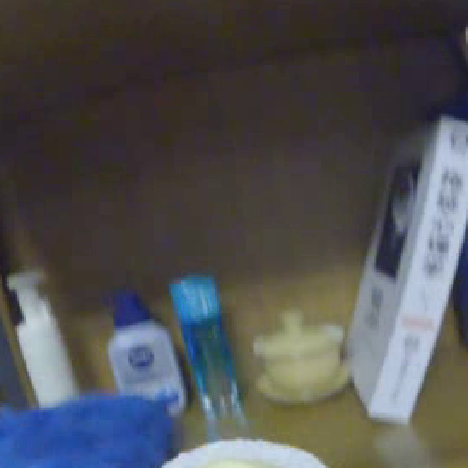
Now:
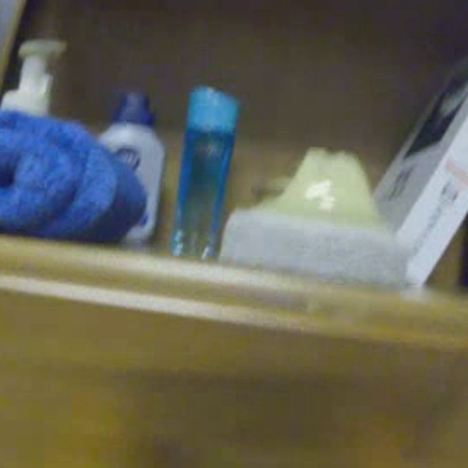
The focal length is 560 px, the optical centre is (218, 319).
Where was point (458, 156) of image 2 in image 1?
[412, 306]
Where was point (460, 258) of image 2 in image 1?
[456, 323]
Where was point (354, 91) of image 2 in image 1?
[310, 197]
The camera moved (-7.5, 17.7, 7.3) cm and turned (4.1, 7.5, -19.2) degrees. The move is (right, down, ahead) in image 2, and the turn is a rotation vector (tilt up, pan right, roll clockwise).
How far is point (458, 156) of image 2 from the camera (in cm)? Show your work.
Same point in image 1: (412, 306)
Lens distortion: too large to triangulate
Depth by eye ~ 33.1 cm
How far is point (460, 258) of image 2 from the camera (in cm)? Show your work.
Same point in image 1: (456, 323)
Lens distortion: too large to triangulate
Depth by eye ~ 48.9 cm
